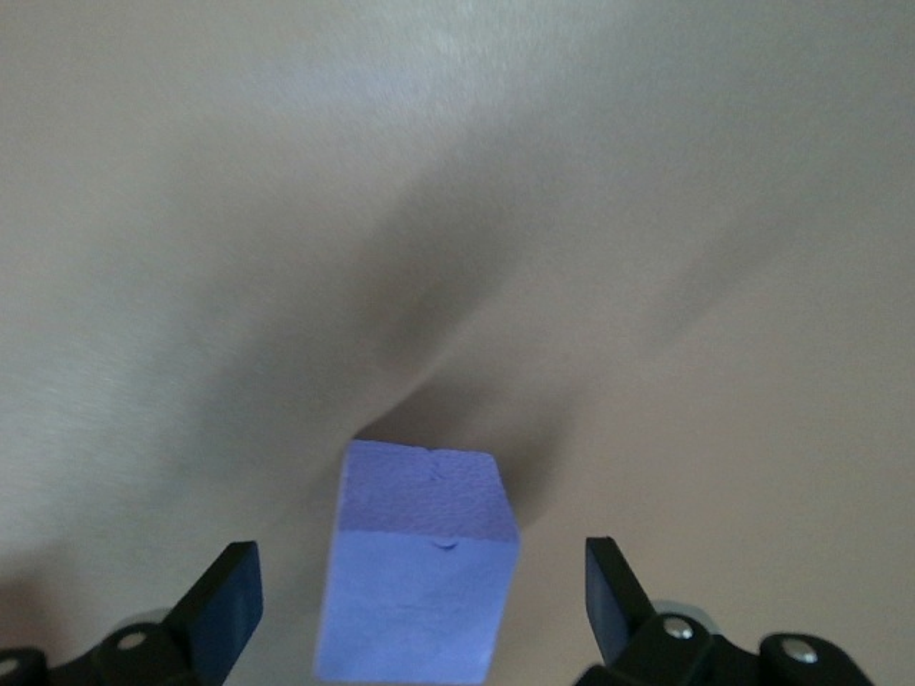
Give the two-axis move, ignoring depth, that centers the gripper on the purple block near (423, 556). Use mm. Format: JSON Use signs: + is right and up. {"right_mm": 0, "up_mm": -5}
